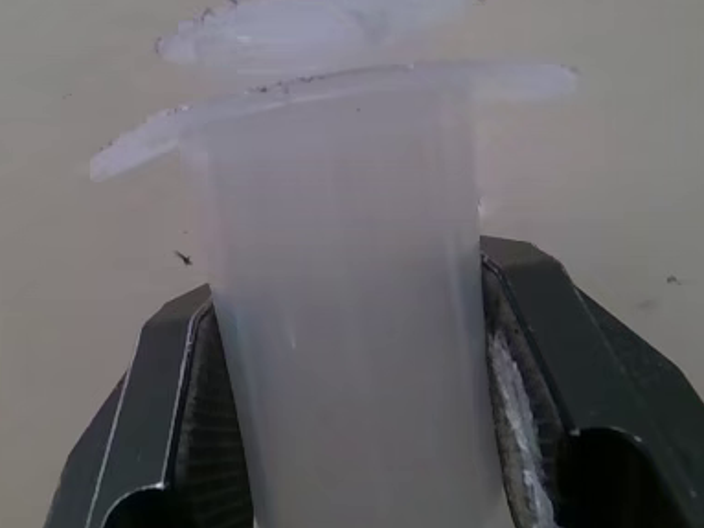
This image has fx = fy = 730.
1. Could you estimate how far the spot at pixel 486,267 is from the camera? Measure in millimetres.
approx. 81mm
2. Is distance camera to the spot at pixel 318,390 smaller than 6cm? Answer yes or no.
no
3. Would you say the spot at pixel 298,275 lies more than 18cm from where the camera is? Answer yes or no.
no
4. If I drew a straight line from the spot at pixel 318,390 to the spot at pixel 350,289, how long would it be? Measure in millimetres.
approx. 11mm
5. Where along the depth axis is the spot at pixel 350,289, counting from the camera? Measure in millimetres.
approx. 76mm
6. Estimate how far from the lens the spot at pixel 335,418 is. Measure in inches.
approx. 3.1in
